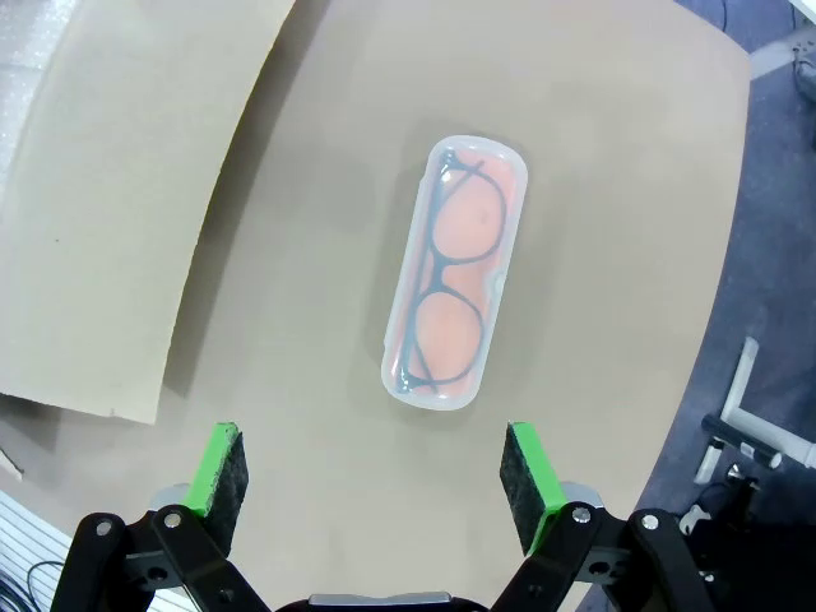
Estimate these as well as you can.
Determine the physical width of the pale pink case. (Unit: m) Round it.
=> 0.06 meters
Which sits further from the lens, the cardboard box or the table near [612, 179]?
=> The table
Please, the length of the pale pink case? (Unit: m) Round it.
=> 0.18 meters
